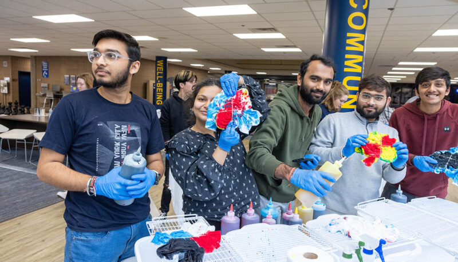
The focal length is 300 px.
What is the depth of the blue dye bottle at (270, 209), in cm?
154.1
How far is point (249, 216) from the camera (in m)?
1.482
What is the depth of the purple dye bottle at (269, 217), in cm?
146.3
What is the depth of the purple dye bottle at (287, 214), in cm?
155.4
